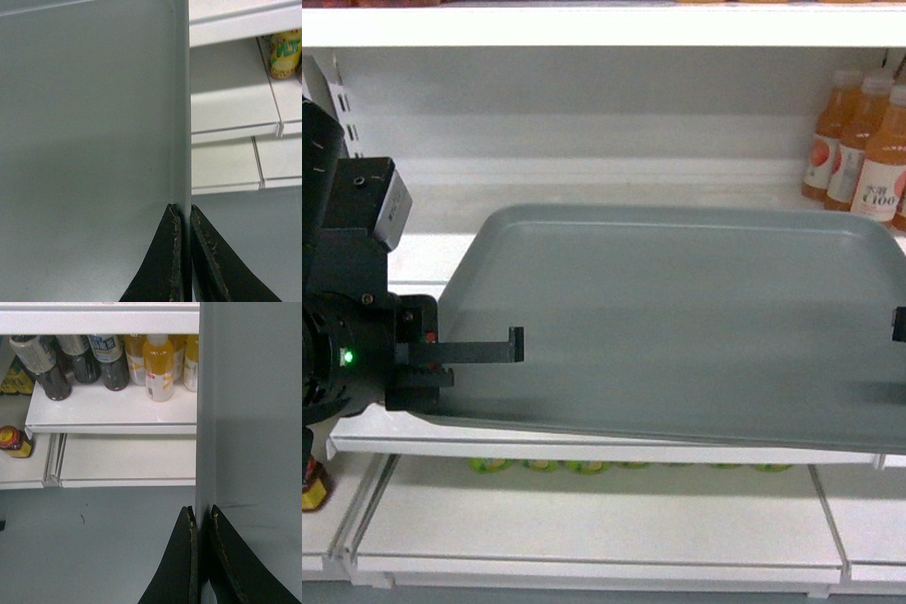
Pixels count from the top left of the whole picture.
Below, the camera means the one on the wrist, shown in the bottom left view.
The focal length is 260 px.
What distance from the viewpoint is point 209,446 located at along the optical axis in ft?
0.362

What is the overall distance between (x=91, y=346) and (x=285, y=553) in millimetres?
554

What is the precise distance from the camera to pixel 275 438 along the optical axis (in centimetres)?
11.2

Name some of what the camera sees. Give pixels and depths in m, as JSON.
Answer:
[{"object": "white shelf", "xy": [113, 413], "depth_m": 0.642}, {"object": "silver tray", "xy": [283, 428], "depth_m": 0.113}]

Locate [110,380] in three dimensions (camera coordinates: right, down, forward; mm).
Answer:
(-95, -173, 624)

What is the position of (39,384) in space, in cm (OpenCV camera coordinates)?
(-27.7, -17.2, 66.9)

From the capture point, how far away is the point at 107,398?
656 mm

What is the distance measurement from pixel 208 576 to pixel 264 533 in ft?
0.098

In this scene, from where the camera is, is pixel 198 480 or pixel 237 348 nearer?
pixel 198 480

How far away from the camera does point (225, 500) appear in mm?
106

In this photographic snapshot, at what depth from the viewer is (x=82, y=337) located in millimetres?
503

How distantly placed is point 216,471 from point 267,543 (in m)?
0.036

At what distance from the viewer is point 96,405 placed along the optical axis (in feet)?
2.148

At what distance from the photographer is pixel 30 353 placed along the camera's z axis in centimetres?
52.9

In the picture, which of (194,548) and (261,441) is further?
(261,441)

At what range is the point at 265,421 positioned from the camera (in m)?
0.114

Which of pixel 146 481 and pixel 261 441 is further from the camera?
pixel 146 481

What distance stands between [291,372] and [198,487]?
0.267ft
